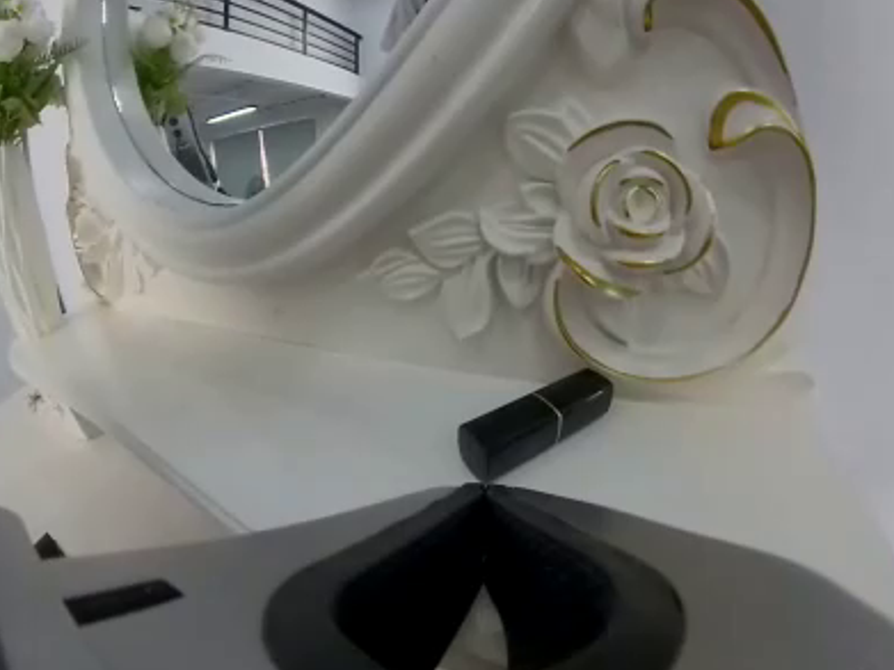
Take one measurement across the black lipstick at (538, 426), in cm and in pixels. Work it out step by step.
Actual span ≈ 2.5 cm
Edge pixels: (524, 396), (550, 449)
Apparent span = sqrt((550 - 524)^2 + (449 - 396)^2) = 59 px
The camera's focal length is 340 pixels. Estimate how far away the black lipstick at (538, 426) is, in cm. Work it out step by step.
Depth = focal length * actual span / apparent span = 340 * 2.5 / 59 = 14.4 cm
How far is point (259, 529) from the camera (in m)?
0.104
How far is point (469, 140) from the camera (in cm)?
13.6
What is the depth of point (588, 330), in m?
0.154
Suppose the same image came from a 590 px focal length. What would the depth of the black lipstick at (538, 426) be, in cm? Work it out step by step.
Depth = focal length * actual span / apparent span = 590 * 2.5 / 59 = 25.0 cm
